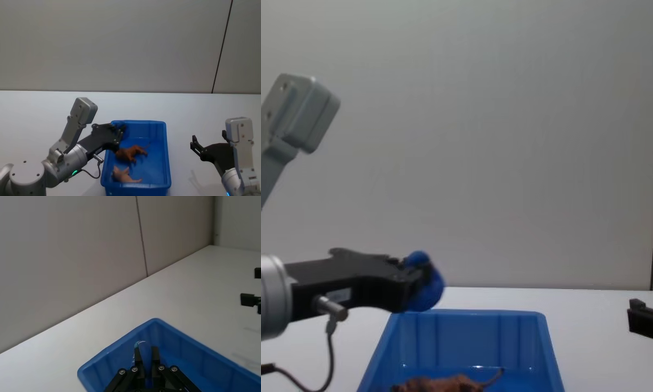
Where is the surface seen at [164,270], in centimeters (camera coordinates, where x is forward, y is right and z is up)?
(70.8, 13.4, 9.3)

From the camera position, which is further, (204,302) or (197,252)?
(197,252)

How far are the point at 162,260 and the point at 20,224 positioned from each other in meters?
0.492

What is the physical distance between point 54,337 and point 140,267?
363mm

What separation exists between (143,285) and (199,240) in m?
0.412

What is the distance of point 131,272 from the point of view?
0.646 metres

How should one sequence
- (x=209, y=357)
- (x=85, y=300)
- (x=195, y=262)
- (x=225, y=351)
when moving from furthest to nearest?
(x=195, y=262) > (x=85, y=300) > (x=225, y=351) > (x=209, y=357)

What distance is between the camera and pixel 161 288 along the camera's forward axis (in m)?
0.595

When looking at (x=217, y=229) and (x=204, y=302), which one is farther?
(x=217, y=229)

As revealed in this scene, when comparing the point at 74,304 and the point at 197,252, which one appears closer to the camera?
the point at 74,304

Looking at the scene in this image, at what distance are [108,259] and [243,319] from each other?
0.405 m

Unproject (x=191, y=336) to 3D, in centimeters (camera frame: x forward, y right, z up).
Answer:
(39.5, 13.4, -9.4)

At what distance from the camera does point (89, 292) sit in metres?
0.566

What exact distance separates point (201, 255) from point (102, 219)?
477 millimetres

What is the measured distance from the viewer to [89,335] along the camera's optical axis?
457 mm

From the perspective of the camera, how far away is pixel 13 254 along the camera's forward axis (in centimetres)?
41.3

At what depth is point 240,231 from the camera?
74.4 cm

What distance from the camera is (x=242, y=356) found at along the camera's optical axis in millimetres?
331

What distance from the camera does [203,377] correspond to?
0.999 ft

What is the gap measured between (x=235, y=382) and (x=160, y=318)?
0.235 metres

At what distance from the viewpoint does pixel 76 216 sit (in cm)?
46.8

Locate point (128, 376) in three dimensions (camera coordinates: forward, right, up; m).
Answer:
(0.142, -0.001, -0.064)

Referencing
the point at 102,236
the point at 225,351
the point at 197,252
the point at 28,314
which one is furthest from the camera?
the point at 197,252
